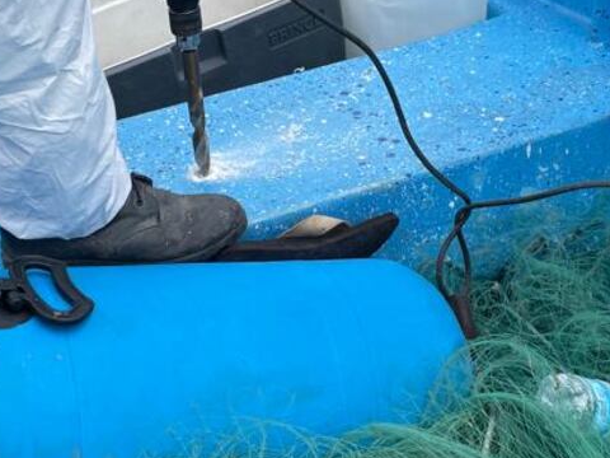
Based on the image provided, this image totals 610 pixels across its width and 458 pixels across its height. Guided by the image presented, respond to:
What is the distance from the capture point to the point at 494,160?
2.31m

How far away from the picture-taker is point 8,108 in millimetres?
1733

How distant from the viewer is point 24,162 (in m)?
1.78

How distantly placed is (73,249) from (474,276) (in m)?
0.79

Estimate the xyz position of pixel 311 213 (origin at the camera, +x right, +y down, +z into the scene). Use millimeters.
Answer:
(12, -29, 2188)

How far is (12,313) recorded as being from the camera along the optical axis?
5.42ft

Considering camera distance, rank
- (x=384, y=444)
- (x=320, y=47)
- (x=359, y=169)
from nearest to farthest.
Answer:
1. (x=384, y=444)
2. (x=359, y=169)
3. (x=320, y=47)

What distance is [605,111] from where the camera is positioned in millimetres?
2409

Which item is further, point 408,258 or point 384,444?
point 408,258

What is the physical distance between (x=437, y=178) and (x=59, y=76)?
764mm

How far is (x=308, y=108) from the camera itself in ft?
8.08

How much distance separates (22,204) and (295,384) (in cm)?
51

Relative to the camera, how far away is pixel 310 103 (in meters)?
2.48

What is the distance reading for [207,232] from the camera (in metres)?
2.01

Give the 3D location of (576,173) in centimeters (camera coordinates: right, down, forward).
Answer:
(53, -11, 241)

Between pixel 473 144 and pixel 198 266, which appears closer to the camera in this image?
pixel 198 266

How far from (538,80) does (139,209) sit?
3.14 feet

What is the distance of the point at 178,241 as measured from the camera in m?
1.98

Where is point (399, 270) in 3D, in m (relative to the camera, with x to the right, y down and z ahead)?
(0.15, 0.07, 1.96)

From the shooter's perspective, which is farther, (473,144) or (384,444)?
(473,144)

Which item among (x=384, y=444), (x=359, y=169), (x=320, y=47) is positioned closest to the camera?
(x=384, y=444)

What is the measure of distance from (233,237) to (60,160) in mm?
362

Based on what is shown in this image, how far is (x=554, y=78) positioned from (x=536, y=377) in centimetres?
81
